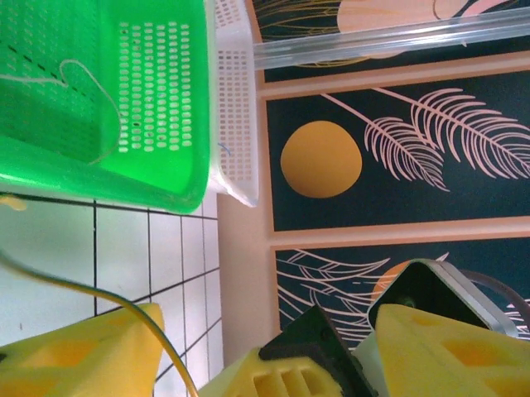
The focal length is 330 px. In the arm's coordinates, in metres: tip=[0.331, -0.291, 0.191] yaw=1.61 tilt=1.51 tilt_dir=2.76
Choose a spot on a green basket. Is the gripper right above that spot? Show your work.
Green basket: at (144, 49)
Spot straight below the gripper: left of the picture
Gap right in the picture ≈ 0.044 m
Gap up in the picture ≈ 0.290 m
Picture right, in the arm's axes = (cos(yaw), sin(yaw)) = (cos(1.61), sin(1.61)) = (-0.039, 0.999)
Picture up, in the arm's axes = (-sin(yaw), cos(yaw)) = (-0.999, -0.039)
Move = gap right × picture right + gap up × picture up = 0.044 × (-0.039, 0.999) + 0.290 × (-0.999, -0.039) = (-0.291, 0.033) m
Goal = tip + move = (0.331, -0.291) + (-0.291, 0.033) = (0.040, -0.258) m
Distance to move = √((-0.291)² + 0.033²) = 0.293 m
Lined up (within 0.02 m)? 0.293 ≥ 0.02, so no
